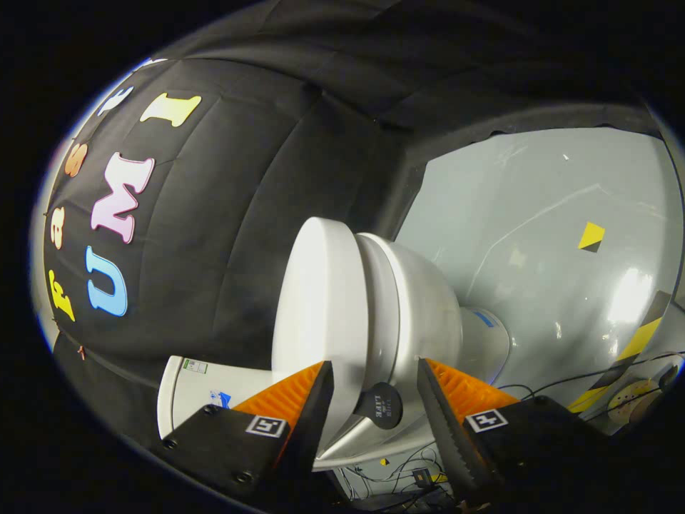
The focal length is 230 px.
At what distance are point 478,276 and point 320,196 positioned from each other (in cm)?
55.9

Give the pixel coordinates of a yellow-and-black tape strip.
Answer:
(632,347)

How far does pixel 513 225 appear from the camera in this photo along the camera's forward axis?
0.338m

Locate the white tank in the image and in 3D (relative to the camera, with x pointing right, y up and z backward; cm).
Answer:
[197,389], at (-30.7, -29.2, -32.5)

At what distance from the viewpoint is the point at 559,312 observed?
0.694ft

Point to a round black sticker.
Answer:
[381, 406]

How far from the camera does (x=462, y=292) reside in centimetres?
41.9

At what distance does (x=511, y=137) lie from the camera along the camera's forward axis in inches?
14.29

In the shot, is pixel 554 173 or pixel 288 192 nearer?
pixel 554 173

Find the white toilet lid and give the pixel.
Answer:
(318, 300)

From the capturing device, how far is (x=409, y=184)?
0.768 metres

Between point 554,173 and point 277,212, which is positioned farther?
point 277,212

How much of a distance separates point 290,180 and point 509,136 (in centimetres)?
64.1

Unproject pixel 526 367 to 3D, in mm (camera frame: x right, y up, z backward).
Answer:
(265, -187, -226)

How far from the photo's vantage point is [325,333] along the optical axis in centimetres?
14.4

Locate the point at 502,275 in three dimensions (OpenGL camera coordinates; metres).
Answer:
(0.275, -0.035, -0.336)

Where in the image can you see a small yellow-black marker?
(591, 236)

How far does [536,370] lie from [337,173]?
79.4cm

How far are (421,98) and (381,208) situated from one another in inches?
18.54

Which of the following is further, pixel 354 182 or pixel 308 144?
pixel 354 182

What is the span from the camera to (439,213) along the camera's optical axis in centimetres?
55.8

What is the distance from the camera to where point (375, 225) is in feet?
2.747
